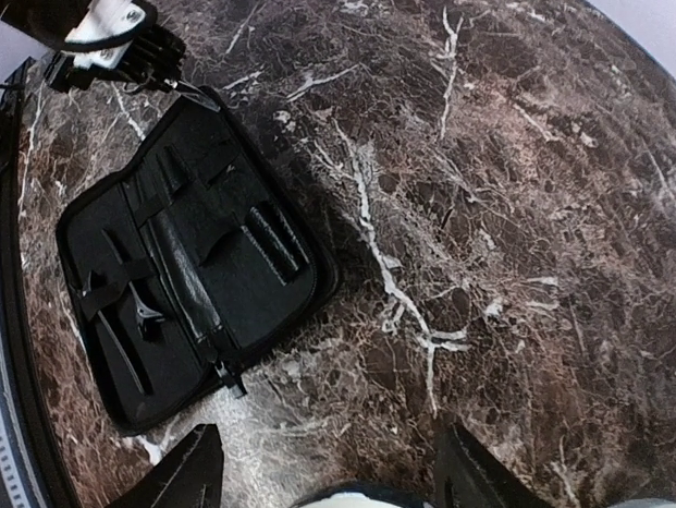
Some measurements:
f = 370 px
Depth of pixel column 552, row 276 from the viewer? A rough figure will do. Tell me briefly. Measured from the camera, pixel column 552, row 276 is 23 centimetres away.
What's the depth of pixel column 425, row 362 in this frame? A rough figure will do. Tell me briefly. The distance from the camera to pixel column 425, row 362 is 22 centimetres.
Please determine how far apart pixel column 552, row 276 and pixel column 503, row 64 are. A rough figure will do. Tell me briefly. Measured in 3D, the distance from pixel column 552, row 276 to pixel column 503, row 64 is 19 centimetres.
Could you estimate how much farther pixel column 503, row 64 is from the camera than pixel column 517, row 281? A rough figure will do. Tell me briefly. Pixel column 503, row 64 is farther from the camera than pixel column 517, row 281 by 5 centimetres.
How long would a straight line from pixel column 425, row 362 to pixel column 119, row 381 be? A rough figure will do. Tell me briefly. The Euclidean distance from pixel column 425, row 362 to pixel column 119, row 381 measures 22 centimetres.
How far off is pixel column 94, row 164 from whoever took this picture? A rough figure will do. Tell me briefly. The camera is separated from pixel column 94, row 164 by 33 centimetres.
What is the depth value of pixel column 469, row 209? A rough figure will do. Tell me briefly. In camera coordinates, pixel column 469, row 209 has a depth of 25 centimetres.
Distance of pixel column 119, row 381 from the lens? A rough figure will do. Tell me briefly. Pixel column 119, row 381 appears at a camera distance of 24 centimetres.
